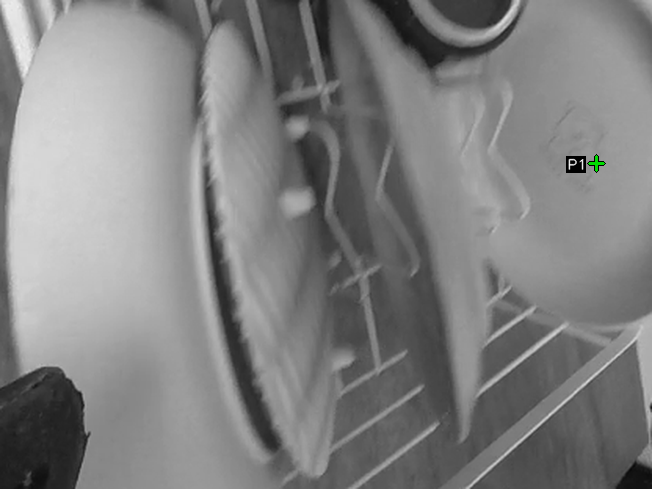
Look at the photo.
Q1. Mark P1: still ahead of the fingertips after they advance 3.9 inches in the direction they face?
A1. yes

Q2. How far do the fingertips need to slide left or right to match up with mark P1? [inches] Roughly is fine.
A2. 5 inches right

